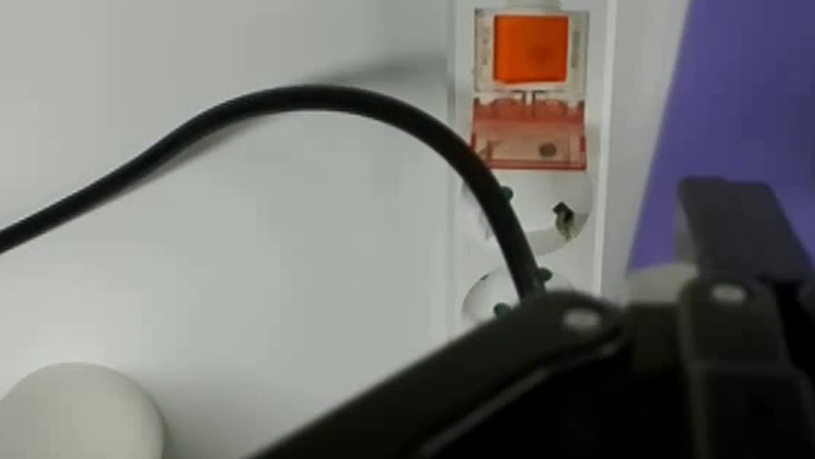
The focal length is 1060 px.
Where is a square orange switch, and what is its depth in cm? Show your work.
Location: (530, 36)
Edges: (494, 48), (568, 50)
Span in the image = √((568 - 494)² + (50 - 48)²) = 74 px
Actual span ≈ 2.1 cm
Depth = focal length × actual span / span in the image = 1060 × 2.1 / 74 = 30.1 cm
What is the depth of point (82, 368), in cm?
38.4
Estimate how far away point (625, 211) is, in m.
0.368
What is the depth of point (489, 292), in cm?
33.9
